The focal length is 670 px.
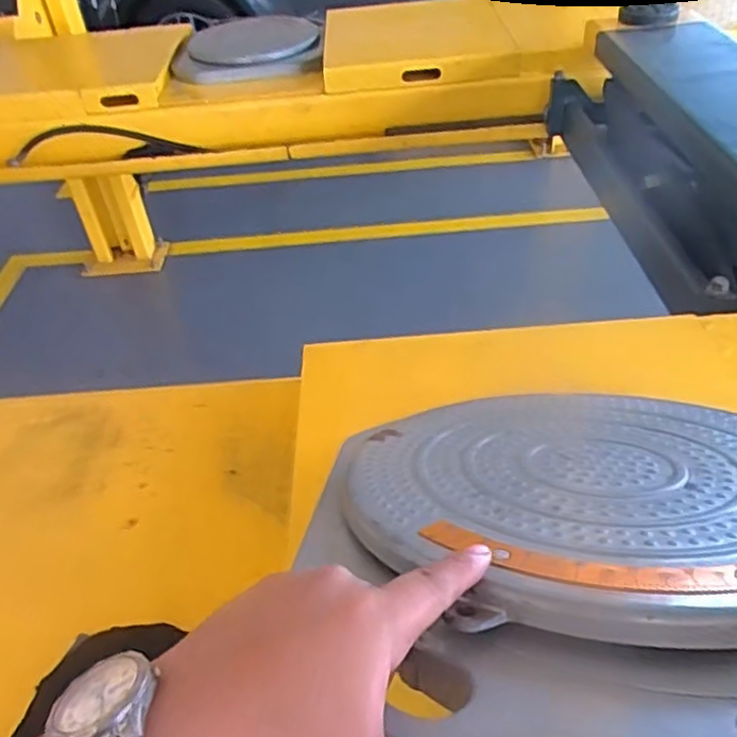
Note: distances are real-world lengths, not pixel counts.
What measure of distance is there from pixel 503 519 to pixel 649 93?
39.94 inches

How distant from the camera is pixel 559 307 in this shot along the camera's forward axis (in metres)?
2.80

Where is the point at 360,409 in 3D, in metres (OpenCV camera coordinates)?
(-0.008, 0.041, 0.677)

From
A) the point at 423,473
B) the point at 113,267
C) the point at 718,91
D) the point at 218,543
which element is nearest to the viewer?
the point at 423,473

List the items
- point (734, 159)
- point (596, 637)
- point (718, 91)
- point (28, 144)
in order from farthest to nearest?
1. point (28, 144)
2. point (718, 91)
3. point (734, 159)
4. point (596, 637)

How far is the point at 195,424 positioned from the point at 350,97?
0.99 metres

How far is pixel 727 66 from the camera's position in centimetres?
113.2

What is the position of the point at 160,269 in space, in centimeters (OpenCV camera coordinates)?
(-86.8, -41.5, 281.3)

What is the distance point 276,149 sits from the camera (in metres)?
1.53

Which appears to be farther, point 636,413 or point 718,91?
point 718,91

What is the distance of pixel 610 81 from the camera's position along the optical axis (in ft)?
4.20

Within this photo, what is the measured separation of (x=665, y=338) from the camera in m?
0.70

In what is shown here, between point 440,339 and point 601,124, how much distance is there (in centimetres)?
86.8

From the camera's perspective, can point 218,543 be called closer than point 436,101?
Yes

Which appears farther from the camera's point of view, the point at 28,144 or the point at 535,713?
the point at 28,144

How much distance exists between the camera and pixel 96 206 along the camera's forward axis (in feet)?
8.40

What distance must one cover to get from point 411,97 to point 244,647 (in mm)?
1426

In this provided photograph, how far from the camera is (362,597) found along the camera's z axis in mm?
264

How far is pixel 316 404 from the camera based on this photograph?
67.3 centimetres

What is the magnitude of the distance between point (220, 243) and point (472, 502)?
264.6 centimetres

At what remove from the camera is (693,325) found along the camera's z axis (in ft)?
2.36

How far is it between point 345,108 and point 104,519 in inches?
44.23

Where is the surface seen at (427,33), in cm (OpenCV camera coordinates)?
(12.4, -70.7, 142.3)
